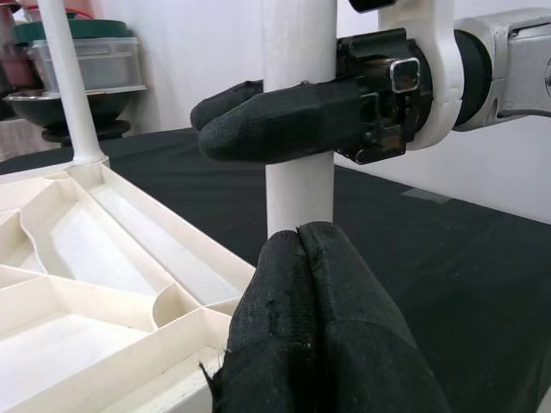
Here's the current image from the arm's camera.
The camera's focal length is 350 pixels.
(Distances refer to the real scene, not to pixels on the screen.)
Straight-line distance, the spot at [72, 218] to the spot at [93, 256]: 10.4 centimeters.
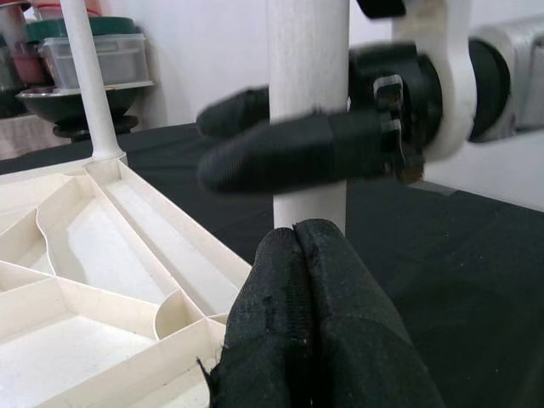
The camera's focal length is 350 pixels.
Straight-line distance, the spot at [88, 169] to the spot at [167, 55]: 60.1 centimeters.
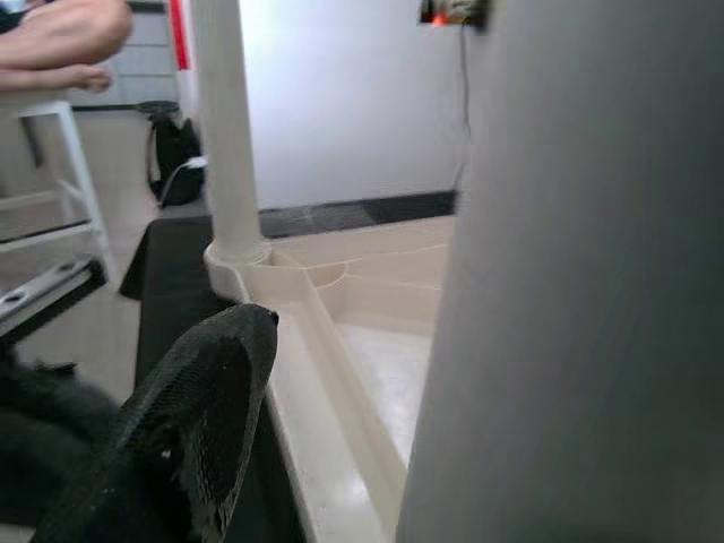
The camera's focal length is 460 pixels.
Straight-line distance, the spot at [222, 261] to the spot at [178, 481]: 32.9 centimeters.
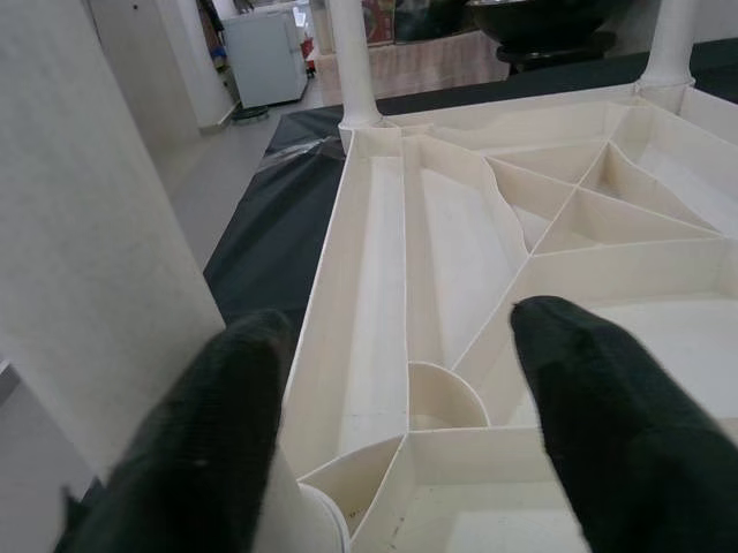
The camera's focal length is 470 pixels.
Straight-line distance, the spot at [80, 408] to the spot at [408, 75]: 128.7 centimeters.
